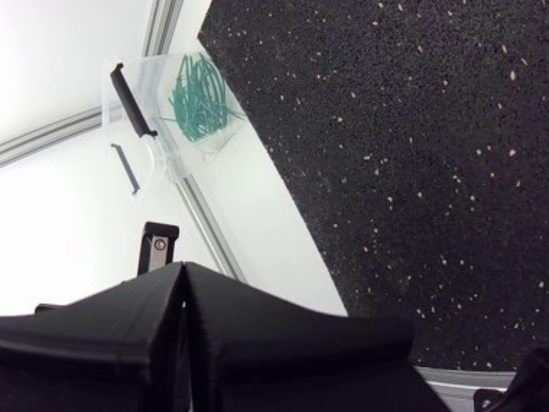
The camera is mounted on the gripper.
If you measured from the camera, how much farther would the spot at (321,145) be than the spot at (431,13), in inches? No need to be exact. Write numbers in words.
Seven inches

What's the camera depth reading for the spot at (259,271), in inches? No need to be exact. Write numbers in words.
Twenty-eight inches

What's the distance from my viewpoint to the spot at (344,55), in inches? No need to be exact. Write numbers in words.
Twelve inches

Check which of the spot at (372,172) and the spot at (348,57) is farther from the camera.
The spot at (372,172)

Say how far the spot at (431,13) is from the spot at (344,55). (Unit: inches) No need to be exact. Write numbers in words.
Four inches

I want to know how far the spot at (83,26) is from the camera. (Unit: inches) No need to be exact. Write numbers in words.
Seventeen inches

